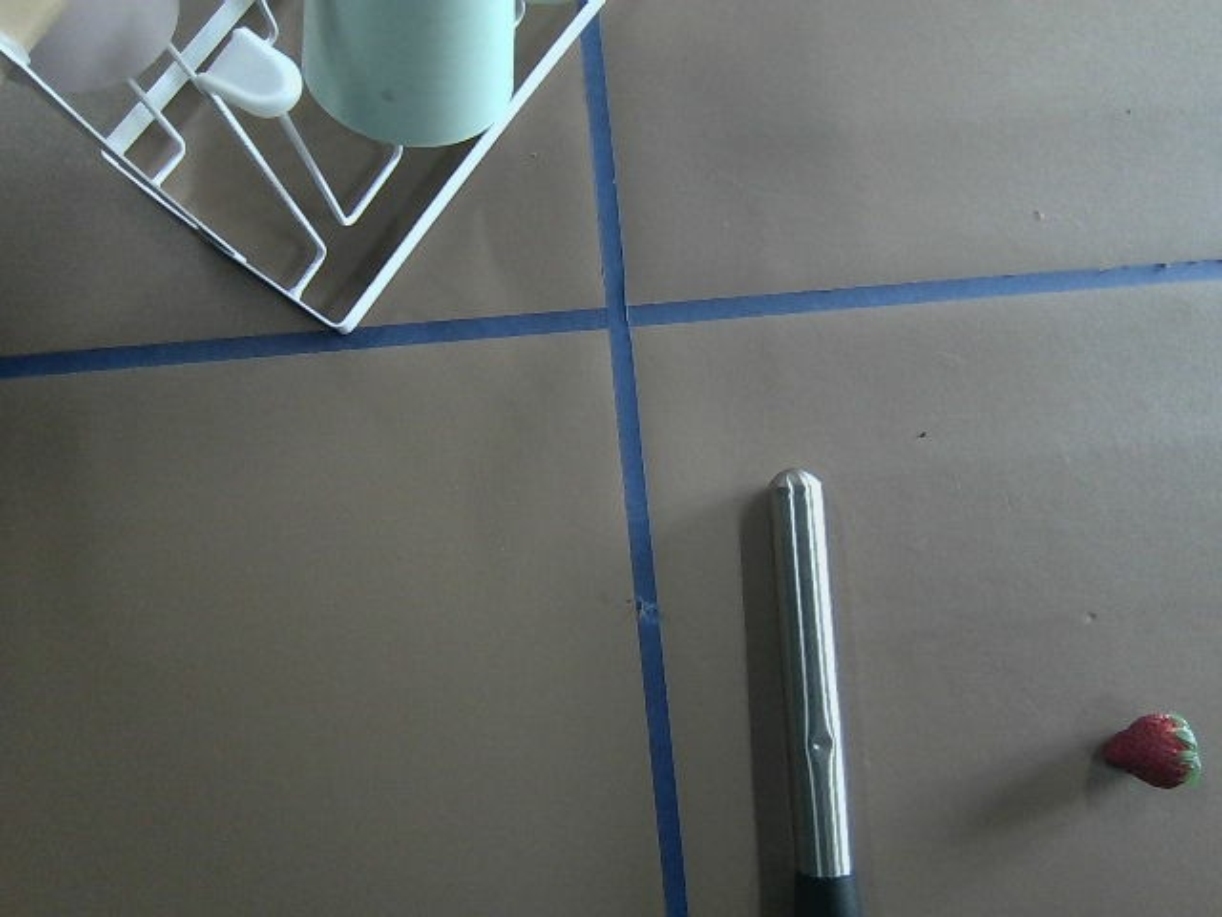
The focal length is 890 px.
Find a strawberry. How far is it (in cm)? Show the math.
Pixel: (1156, 749)
Opposite edges: (1152, 715), (1152, 784)
Size in the image = 784 − 715 = 69 px
True size ≈ 2.9 cm
Depth = focal length × true size ÷ size in the image = 890 × 2.9 ÷ 69 = 37.4 cm
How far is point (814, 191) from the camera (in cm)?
41.6
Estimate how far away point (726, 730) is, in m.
0.395
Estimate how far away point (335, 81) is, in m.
0.296
